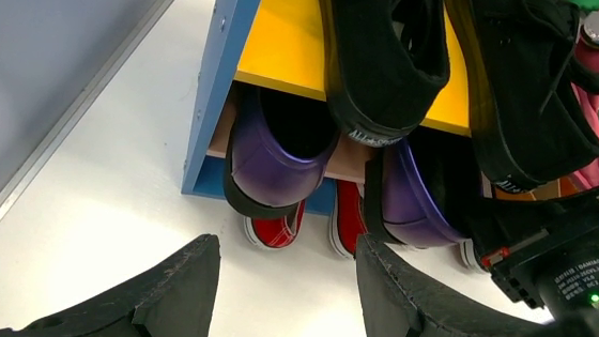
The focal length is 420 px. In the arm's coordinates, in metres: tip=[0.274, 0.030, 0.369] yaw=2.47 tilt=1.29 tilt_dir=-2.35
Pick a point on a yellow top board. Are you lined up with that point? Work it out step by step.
Yellow top board: pixel (279, 28)
Going straight down, the gripper lands at: (186, 322)
Gap right in the image ≈ 0.020 m
Gap up in the image ≈ 0.173 m
Image right, in the arm's axes = (cos(yaw), sin(yaw)) = (cos(2.47), sin(2.47)) = (-0.783, 0.622)
Image up, in the arm's axes = (-sin(yaw), cos(yaw)) = (-0.622, -0.783)
Move = gap right * image right + gap up * image up = 0.020 * (-0.783, 0.622) + 0.173 * (-0.622, -0.783) = (-0.123, -0.123) m
Target = tip + move = (0.274, 0.030) + (-0.123, -0.123) = (0.151, -0.093) m
Length of the move = sqrt((-0.123)^2 + (-0.123)^2) = 0.174 m
Lined up (within 0.02 m)? 0.174 >= 0.02, so no
